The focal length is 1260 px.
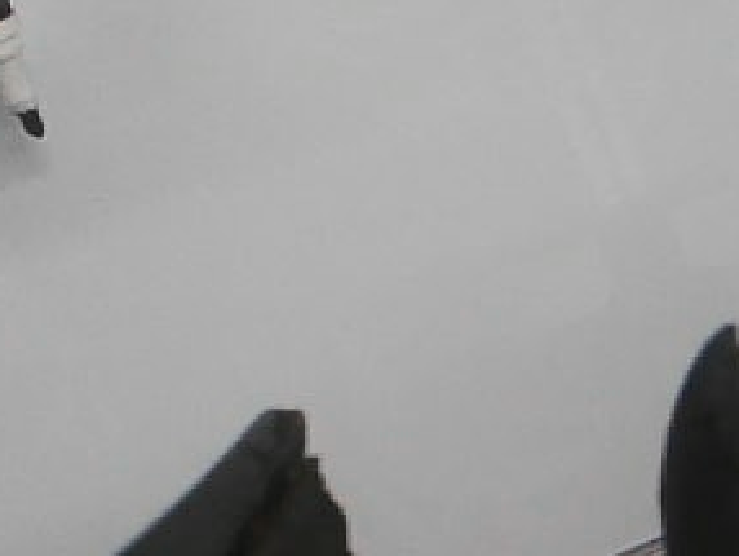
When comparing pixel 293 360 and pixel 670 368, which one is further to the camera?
pixel 670 368

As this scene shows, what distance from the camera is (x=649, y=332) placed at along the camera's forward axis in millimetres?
410

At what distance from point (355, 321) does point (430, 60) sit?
0.082 metres

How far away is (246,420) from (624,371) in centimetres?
12.3

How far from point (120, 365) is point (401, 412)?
0.087 meters

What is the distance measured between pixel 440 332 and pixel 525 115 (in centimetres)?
7.3

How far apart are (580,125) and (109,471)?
172mm

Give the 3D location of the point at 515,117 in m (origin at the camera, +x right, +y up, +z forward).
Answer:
(0.043, 0.047, 0.368)

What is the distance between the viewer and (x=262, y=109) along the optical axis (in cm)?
35.1

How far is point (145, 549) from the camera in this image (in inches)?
3.91

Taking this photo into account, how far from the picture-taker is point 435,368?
1.301ft

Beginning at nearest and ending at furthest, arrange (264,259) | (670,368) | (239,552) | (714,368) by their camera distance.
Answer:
(239,552) < (714,368) < (264,259) < (670,368)

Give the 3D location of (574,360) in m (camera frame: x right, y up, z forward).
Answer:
(0.066, -0.027, 0.408)

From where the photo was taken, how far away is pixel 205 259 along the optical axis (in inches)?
14.40

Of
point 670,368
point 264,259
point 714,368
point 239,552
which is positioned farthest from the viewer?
point 670,368

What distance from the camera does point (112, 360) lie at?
0.372 m

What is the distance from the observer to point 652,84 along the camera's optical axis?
37.3 cm

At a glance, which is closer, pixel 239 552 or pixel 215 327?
pixel 239 552

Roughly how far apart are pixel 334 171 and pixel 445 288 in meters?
0.052

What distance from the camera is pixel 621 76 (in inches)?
14.56

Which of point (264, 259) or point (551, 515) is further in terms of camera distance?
point (551, 515)

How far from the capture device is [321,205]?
1.201 feet

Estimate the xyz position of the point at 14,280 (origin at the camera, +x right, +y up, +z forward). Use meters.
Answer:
(-0.095, 0.000, 0.356)
